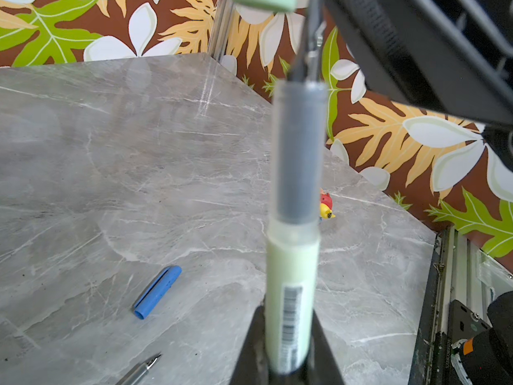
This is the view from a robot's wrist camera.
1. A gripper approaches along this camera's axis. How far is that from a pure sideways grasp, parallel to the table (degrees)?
about 43 deg
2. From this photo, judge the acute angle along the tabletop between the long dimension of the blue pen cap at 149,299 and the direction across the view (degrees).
about 64 deg
